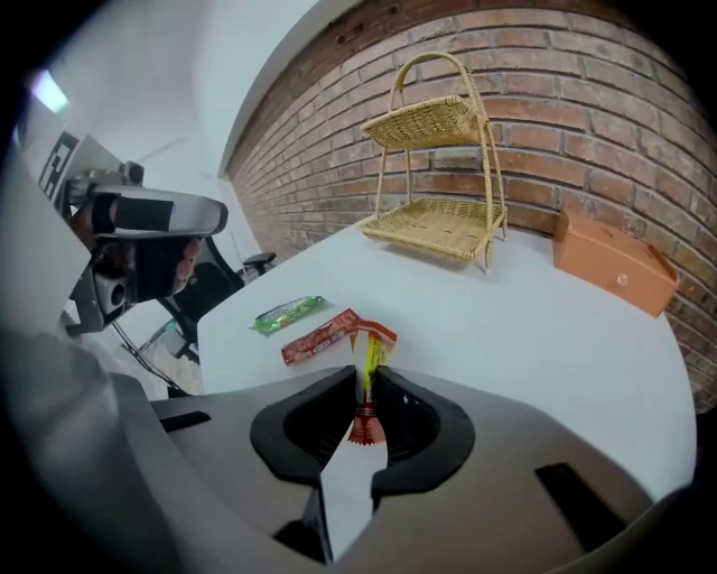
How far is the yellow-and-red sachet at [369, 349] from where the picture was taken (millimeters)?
108 mm
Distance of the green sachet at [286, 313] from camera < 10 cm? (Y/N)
N
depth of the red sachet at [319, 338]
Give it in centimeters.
17.3 cm
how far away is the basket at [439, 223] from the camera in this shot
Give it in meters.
0.351 m
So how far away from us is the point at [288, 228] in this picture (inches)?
45.9 in
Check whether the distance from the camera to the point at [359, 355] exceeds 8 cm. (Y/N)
Y
